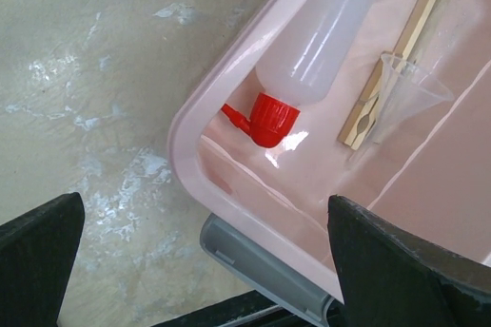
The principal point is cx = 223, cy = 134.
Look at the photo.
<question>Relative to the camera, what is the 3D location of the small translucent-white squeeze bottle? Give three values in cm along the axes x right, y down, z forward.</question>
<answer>(5.3, -4.9, 29.4)</answer>
